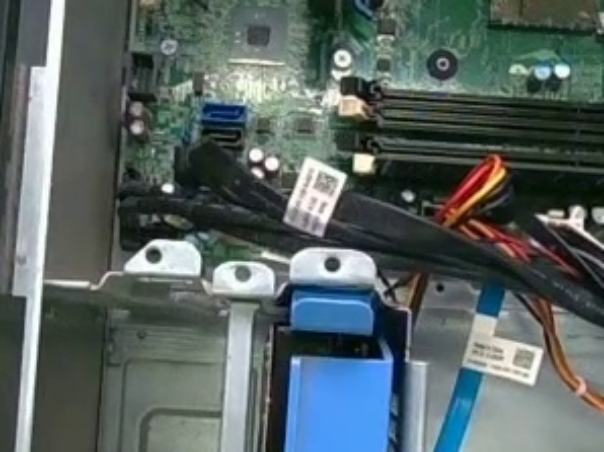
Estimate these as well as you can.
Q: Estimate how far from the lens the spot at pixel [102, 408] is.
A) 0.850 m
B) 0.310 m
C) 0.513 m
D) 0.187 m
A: B)
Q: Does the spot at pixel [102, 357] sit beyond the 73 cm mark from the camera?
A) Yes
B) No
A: B)
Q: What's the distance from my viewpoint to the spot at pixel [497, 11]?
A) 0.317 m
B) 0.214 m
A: A)
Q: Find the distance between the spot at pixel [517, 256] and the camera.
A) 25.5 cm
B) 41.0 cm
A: A)
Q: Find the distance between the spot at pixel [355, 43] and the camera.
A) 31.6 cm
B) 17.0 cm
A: A)
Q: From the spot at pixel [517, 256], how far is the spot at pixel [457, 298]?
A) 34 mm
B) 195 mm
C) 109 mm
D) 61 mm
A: D)
